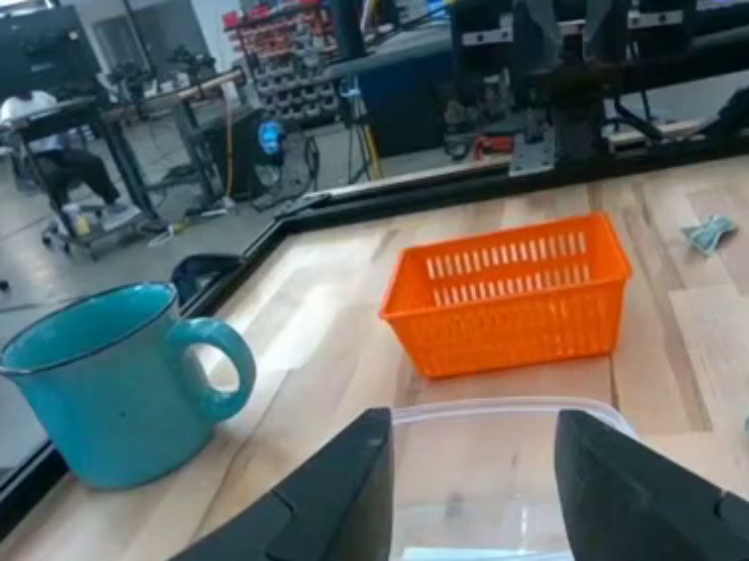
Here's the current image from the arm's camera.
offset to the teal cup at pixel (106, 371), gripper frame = left: 0.18 m, then down: 0.09 m, then forward: 0.23 m
